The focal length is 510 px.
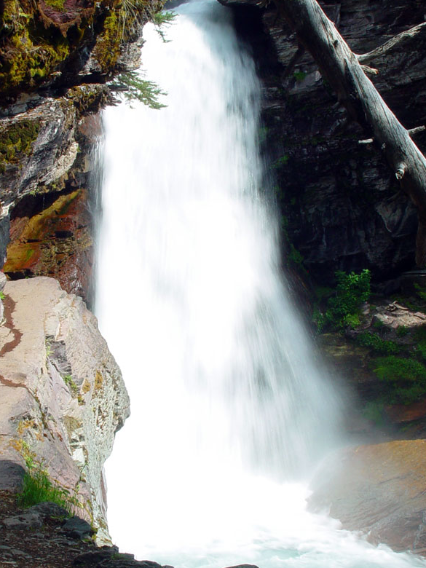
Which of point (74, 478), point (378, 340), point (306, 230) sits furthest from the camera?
point (306, 230)

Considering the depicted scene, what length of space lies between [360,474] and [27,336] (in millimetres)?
7115

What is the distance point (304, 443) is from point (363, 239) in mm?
6603

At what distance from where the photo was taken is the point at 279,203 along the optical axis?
15775 mm

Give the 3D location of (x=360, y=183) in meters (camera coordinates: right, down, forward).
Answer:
(4.40, -3.03, 15.33)

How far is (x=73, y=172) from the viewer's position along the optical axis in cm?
1174

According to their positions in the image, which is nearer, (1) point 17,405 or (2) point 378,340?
(1) point 17,405

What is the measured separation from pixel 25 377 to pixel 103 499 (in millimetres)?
2499

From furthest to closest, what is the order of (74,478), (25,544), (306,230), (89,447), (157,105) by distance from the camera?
1. (306,230)
2. (157,105)
3. (89,447)
4. (74,478)
5. (25,544)

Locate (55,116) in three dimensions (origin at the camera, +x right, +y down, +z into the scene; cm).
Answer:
(-229, -244, 726)

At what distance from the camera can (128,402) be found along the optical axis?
978 cm

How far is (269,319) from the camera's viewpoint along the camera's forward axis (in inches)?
535

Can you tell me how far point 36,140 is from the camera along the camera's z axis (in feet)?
22.9

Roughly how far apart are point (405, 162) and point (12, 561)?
3.70 m

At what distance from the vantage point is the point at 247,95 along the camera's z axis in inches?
607

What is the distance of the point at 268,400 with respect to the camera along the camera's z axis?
12.5 meters

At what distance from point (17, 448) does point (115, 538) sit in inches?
142

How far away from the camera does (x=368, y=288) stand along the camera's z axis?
48.9 feet

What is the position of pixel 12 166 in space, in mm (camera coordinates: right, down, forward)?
(-2707, -1590, 6738)

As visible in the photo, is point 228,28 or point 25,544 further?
point 228,28

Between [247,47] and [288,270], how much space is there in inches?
284

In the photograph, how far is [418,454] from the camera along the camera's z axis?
1038cm

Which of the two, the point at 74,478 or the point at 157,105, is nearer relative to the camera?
the point at 74,478
